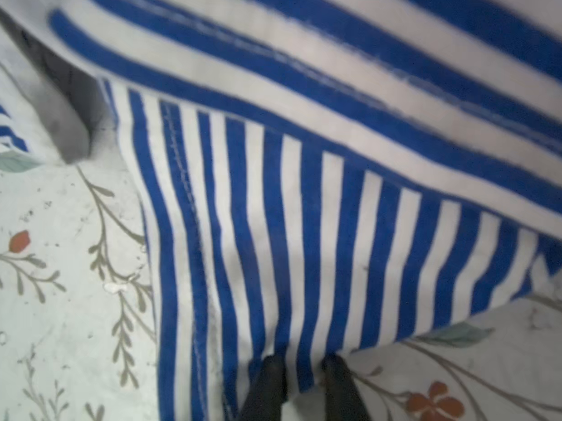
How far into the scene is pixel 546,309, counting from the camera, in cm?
8.3 centimetres
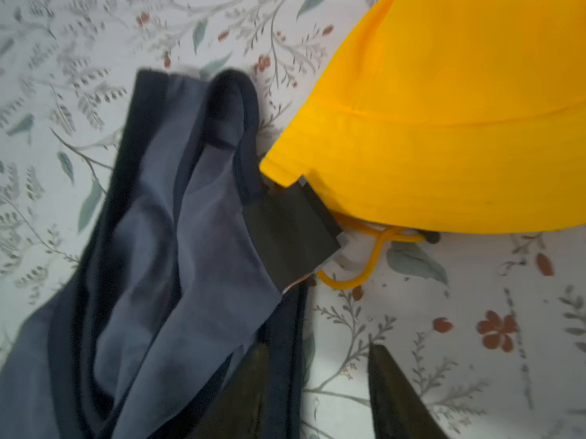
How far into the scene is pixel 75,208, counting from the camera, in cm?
21.9 centimetres
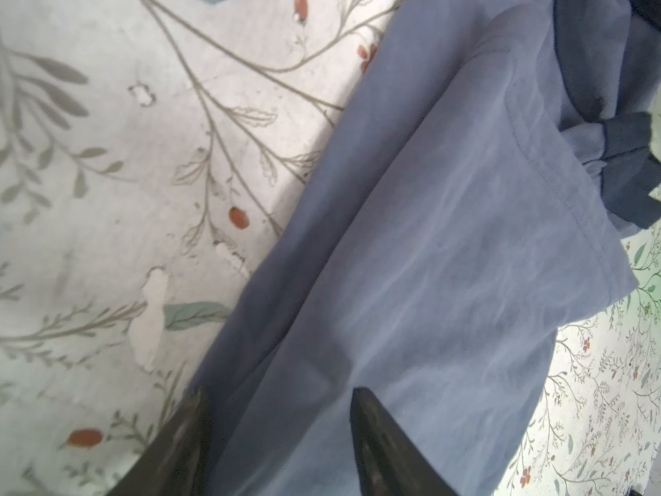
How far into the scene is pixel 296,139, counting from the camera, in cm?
9.8 centimetres
